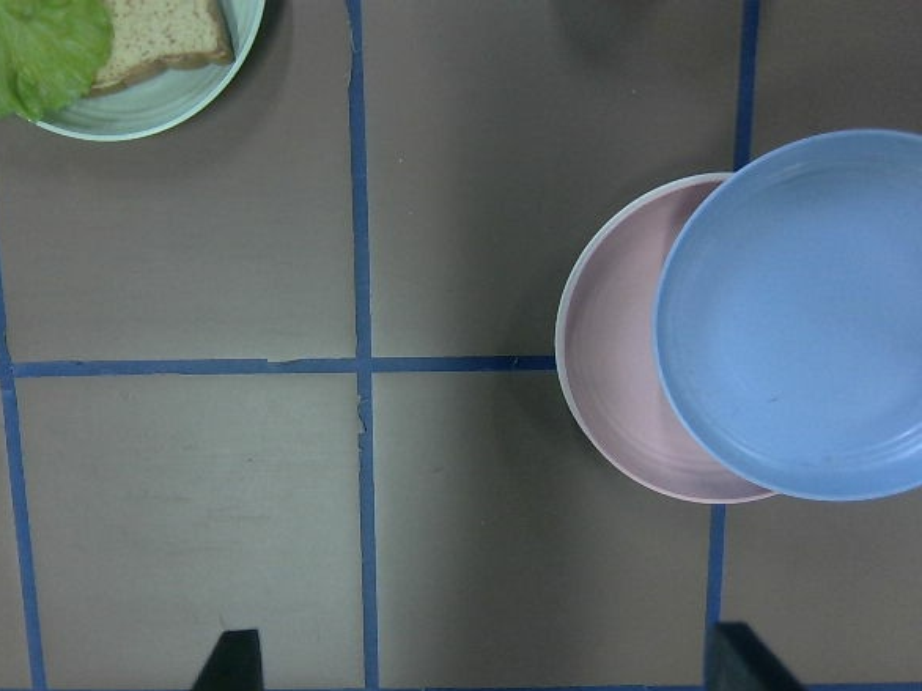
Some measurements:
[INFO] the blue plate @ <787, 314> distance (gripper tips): 39.3 centimetres
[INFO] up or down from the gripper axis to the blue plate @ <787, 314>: up
